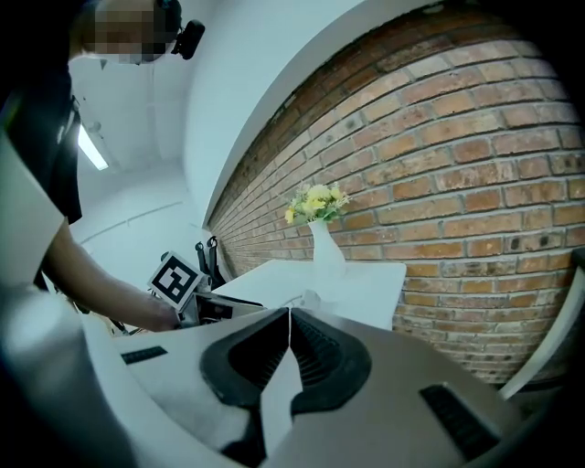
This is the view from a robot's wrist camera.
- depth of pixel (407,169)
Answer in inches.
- 10.8 inches
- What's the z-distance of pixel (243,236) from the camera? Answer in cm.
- 122.0 centimeters
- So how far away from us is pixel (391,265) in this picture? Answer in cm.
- 37.2 centimeters
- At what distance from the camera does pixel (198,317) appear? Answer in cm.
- 15.5 centimeters
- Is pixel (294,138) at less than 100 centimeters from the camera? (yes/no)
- yes
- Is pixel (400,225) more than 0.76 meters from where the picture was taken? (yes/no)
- no
